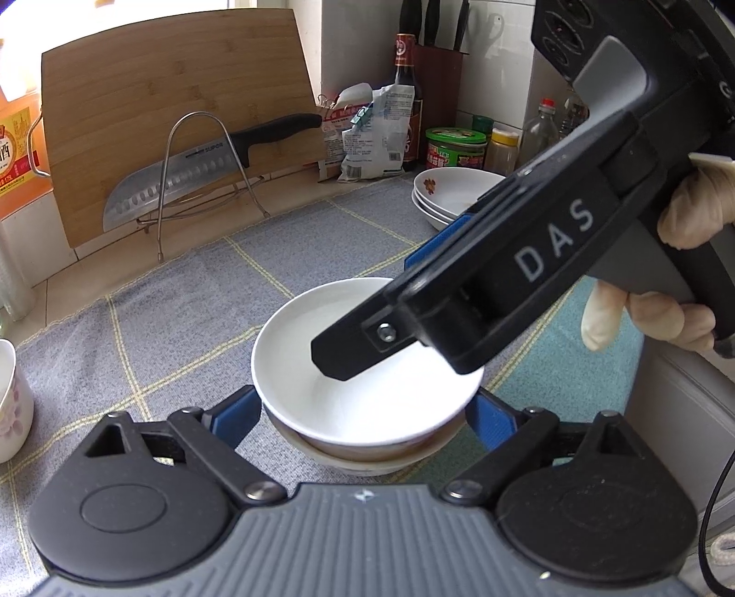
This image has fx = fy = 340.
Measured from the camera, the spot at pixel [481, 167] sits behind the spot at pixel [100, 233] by 9.6 in.
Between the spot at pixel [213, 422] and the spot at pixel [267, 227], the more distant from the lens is the spot at pixel [267, 227].
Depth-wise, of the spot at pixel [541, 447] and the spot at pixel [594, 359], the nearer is the spot at pixel [541, 447].
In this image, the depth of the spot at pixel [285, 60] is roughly 14.6 in.
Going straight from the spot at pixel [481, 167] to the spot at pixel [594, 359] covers 15.5 in.
